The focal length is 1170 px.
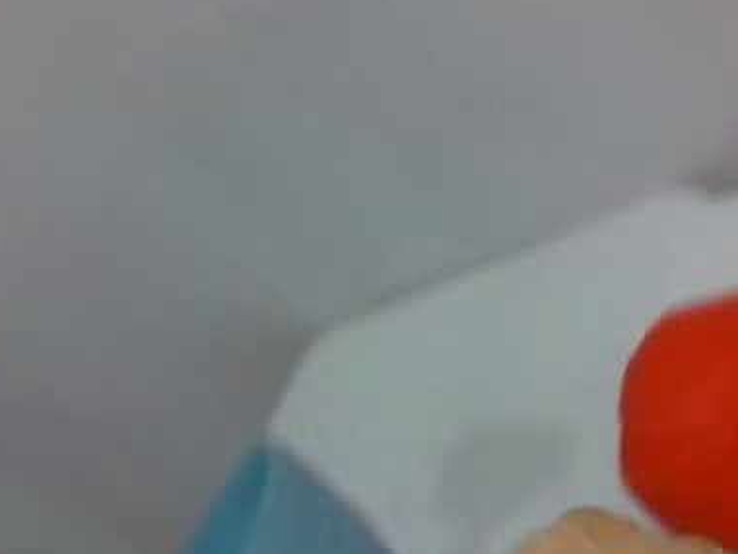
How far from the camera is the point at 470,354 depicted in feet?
2.118

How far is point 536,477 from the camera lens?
0.518m

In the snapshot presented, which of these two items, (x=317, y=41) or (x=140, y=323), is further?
(x=140, y=323)

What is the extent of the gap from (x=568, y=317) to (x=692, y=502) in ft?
0.717

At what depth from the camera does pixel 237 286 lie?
0.839 meters

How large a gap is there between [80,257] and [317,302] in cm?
18.7

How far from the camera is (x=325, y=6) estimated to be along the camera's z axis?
58.5 cm

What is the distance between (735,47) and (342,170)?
0.252 meters

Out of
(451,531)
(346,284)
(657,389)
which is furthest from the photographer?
(346,284)

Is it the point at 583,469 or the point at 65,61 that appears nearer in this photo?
the point at 583,469

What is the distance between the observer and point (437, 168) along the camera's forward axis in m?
0.656

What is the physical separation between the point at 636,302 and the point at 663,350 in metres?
0.168

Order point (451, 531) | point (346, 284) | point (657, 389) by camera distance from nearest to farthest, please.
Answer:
point (657, 389) < point (451, 531) < point (346, 284)

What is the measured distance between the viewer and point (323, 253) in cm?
77.0

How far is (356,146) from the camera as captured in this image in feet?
2.186

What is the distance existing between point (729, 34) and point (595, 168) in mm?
119

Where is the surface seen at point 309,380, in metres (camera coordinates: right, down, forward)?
(-0.042, 0.074, 0.837)

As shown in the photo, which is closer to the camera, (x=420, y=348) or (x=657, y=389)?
(x=657, y=389)

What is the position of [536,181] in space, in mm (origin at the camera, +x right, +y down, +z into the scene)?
(90, -51, 633)

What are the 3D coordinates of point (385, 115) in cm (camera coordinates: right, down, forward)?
(0.9, -8.6, 63.6)

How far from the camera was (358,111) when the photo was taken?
0.643 m

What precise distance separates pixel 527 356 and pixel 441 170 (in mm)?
125

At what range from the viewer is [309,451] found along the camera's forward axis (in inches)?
29.62
